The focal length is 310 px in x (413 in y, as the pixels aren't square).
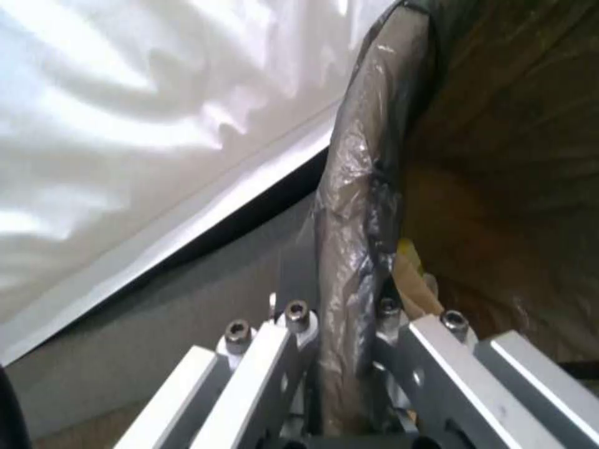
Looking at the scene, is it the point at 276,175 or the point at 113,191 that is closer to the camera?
the point at 113,191

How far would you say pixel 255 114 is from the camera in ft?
1.014

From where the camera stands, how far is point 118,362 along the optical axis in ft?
1.185

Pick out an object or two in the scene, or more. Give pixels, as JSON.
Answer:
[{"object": "crinkled dark film", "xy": [355, 249]}]

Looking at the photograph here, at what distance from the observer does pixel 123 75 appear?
0.842ft

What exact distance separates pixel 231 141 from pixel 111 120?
0.347ft

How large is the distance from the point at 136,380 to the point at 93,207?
0.190 metres

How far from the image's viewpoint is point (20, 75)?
0.756 feet

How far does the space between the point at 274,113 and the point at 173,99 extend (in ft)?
0.320

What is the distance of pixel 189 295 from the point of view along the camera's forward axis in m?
0.376

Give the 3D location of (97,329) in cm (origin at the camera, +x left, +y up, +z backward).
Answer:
(22.1, -8.5, -33.5)

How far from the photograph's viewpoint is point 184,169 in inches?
11.96

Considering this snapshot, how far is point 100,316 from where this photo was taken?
1.087 feet

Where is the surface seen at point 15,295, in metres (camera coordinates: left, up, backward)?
(0.258, -0.047, -0.277)

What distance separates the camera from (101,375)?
0.359 m

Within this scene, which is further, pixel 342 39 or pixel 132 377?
pixel 132 377

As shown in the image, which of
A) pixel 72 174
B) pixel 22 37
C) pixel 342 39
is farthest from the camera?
pixel 342 39

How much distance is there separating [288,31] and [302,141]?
0.084 m
